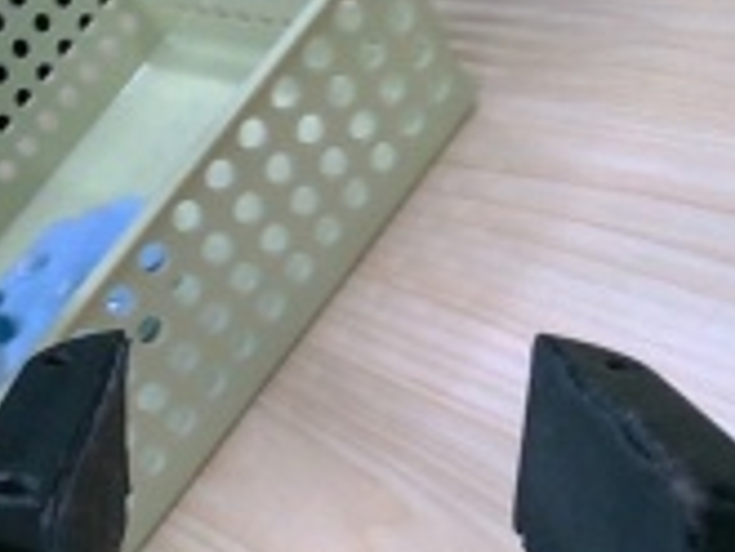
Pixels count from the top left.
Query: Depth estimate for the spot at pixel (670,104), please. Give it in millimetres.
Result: 304
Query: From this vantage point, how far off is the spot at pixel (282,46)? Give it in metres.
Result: 0.265
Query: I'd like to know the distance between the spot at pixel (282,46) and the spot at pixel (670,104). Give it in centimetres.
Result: 11.8
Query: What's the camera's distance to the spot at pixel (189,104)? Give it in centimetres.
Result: 42.7
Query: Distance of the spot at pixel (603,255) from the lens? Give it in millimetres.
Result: 283
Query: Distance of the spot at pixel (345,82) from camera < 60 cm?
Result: yep
